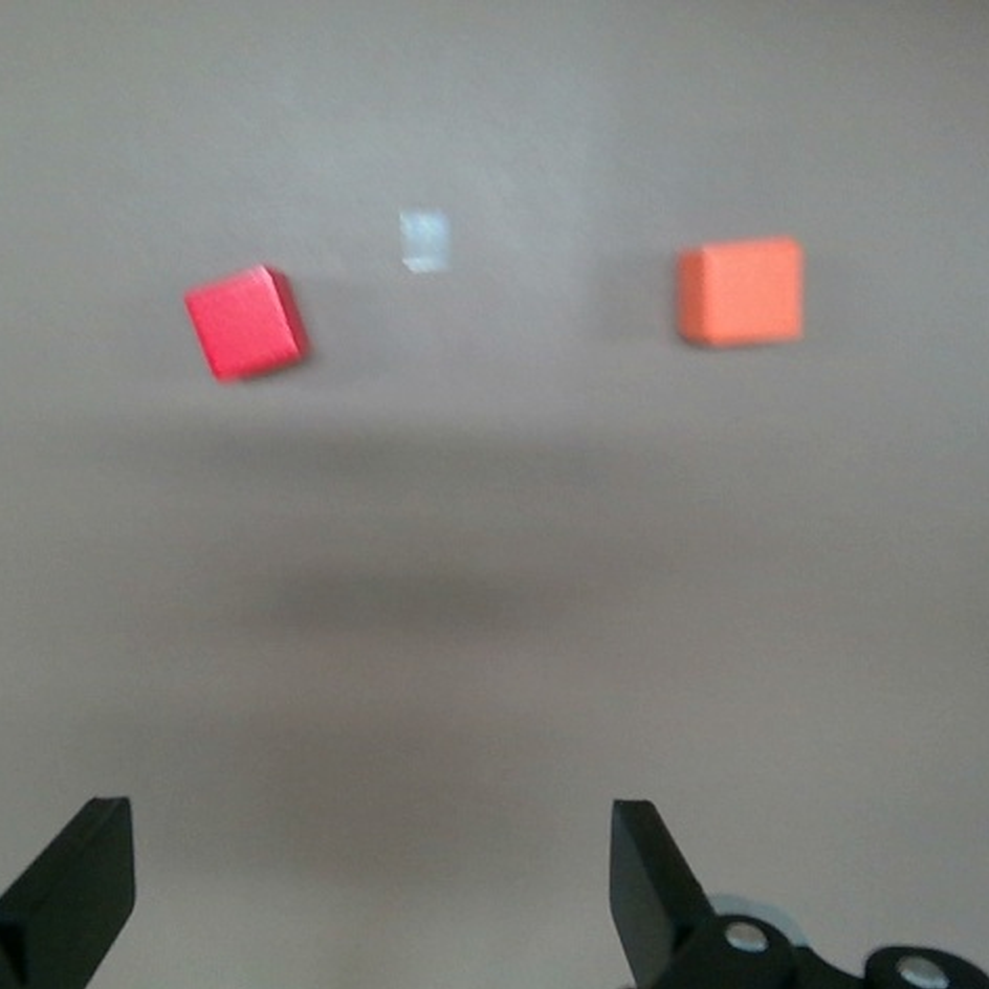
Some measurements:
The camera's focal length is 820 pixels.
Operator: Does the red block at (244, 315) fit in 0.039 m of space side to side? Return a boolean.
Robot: False
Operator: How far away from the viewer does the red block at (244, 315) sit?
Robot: 43.8 cm
